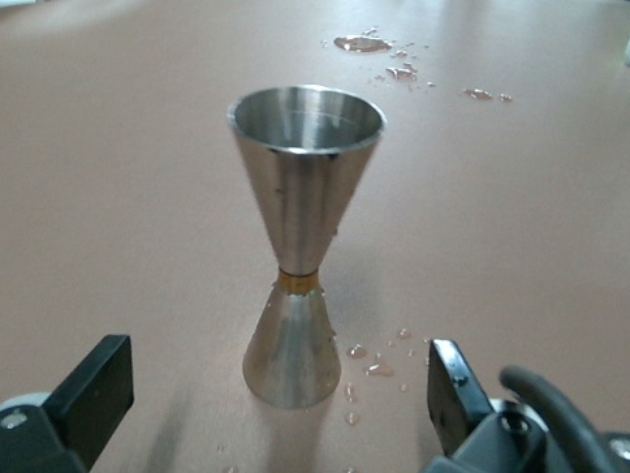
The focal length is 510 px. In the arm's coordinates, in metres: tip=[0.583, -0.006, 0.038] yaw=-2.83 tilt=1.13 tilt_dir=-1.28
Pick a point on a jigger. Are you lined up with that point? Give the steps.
Jigger: pixel (302, 233)
Where the gripper would land, going straight down: (280, 442)
Offset right in the picture ≈ 0.006 m
Offset up in the picture ≈ 0.017 m
Picture right, in the arm's axes = (cos(yaw), sin(yaw)) = (cos(-2.83), sin(-2.83)) = (-0.952, -0.307)
Picture up, in the arm's axes = (-sin(yaw), cos(yaw)) = (0.307, -0.952)
Move = offset right × picture right + offset up × picture up = 0.006 × (-0.952, -0.307) + 0.017 × (0.307, -0.952) = (0.000, -0.018) m
Goal = tip + move = (0.583, -0.006) + (0.000, -0.018) = (0.583, -0.024) m
Length of the move = √(0.000² + (-0.018)²) = 0.018 m
Lined up (within 0.02 m)? 0.018 < 0.02, so yes
